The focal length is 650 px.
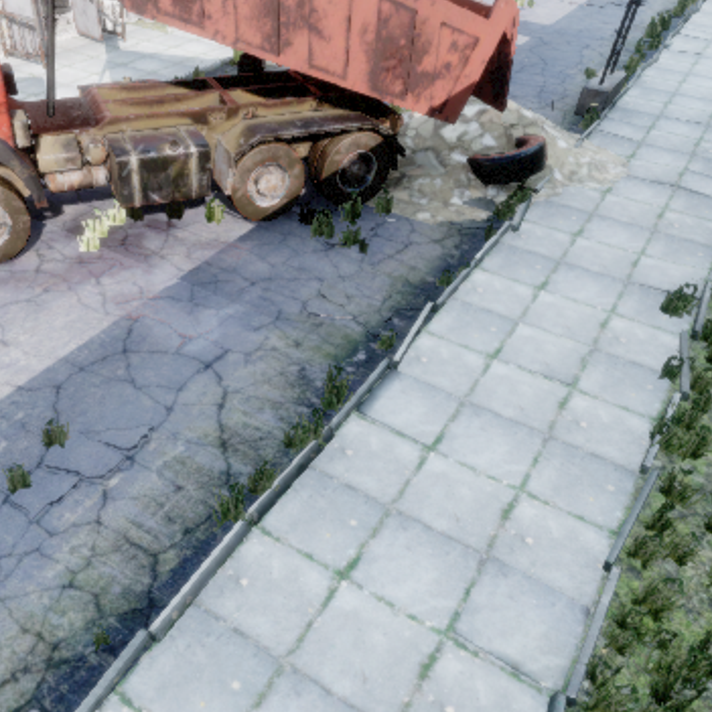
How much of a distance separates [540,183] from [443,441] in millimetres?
7169

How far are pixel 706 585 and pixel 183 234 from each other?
27.3 feet

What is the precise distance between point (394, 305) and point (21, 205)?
5465 mm

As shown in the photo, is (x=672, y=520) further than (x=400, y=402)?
No

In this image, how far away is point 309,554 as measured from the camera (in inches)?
237

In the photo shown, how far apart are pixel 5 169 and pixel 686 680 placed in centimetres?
982

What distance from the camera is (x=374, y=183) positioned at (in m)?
11.6

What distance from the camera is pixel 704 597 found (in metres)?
6.36

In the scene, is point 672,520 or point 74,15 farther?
point 74,15

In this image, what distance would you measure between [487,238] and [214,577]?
7.61 m

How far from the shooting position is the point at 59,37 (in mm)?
17900

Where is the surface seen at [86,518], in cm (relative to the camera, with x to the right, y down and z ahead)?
(-266, 160, 594)

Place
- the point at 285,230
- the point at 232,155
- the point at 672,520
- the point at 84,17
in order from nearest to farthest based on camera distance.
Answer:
1. the point at 672,520
2. the point at 232,155
3. the point at 285,230
4. the point at 84,17

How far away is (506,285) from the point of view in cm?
1030

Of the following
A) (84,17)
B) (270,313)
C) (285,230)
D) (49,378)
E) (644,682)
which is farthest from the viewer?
(84,17)

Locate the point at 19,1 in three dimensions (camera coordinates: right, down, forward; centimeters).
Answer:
(-840, -876, 1587)

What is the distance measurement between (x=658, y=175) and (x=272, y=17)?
28.0 feet

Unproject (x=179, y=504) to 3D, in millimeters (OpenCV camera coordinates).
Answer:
(-1793, 1502, 6250)

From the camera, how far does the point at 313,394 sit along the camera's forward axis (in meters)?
7.82

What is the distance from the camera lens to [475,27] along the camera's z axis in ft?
34.6

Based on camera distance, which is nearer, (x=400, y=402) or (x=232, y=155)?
(x=400, y=402)

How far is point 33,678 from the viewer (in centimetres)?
467

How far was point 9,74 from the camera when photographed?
9726mm
